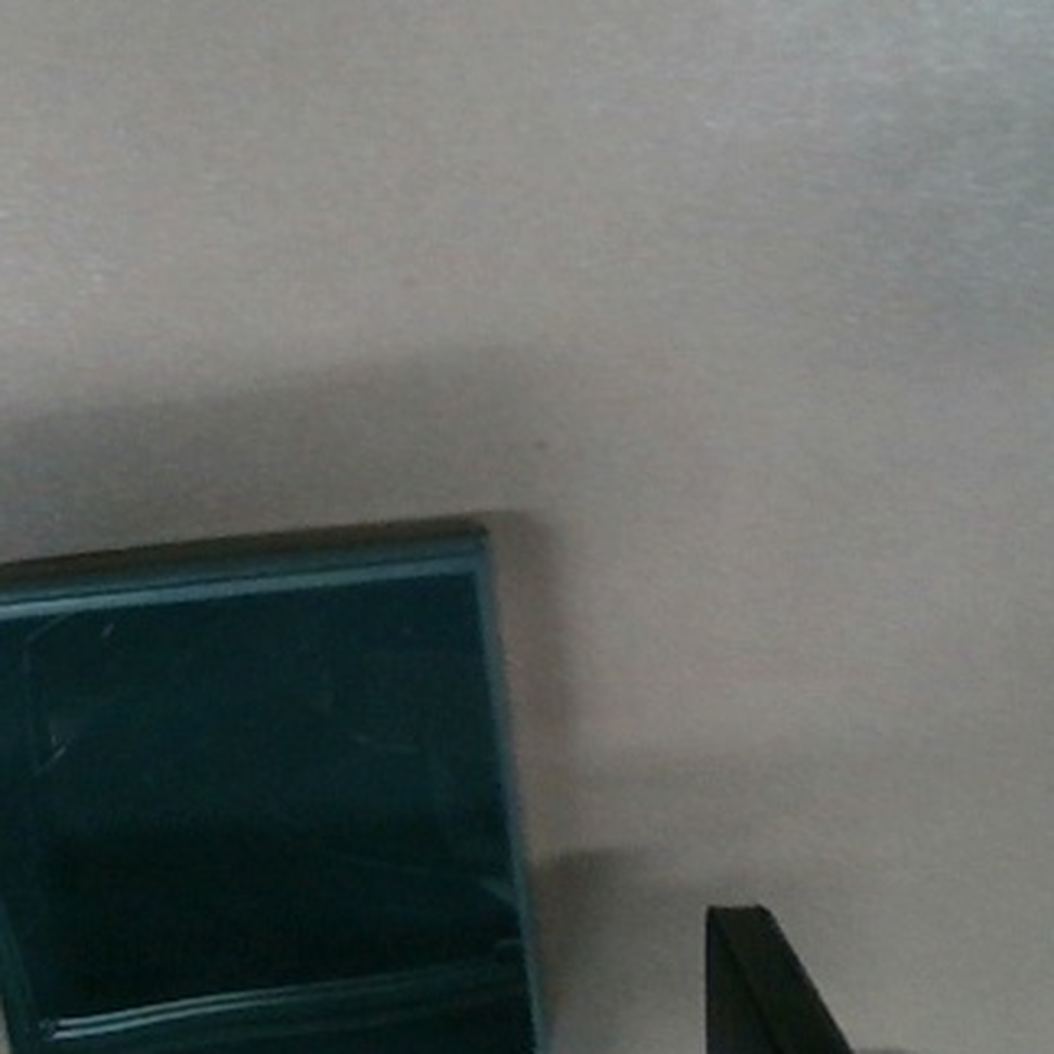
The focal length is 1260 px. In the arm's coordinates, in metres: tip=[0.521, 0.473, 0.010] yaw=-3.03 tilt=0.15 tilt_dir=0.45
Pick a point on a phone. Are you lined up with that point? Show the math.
Phone: at (242, 834)
Spot straight below the gripper: (337, 935)
Gap right in the picture ≈ -0.010 m
Gap up in the picture ≈ 0.016 m
Picture right, in the arm's axes = (cos(yaw), sin(yaw)) = (cos(-3.03), sin(-3.03)) = (-0.994, -0.111)
Picture up, in the arm's axes = (-sin(yaw), cos(yaw)) = (0.111, -0.994)
Move = gap right × picture right + gap up × picture up = -0.010 × (-0.994, -0.111) + 0.016 × (0.111, -0.994) = (0.012, -0.015) m
New position = tip + move = (0.521, 0.473) + (0.012, -0.015) = (0.533, 0.458) m
Length of the move = √(0.012² + (-0.015)²) = 0.019 m
Lined up (within 0.02 m)? 0.019 < 0.02, so yes
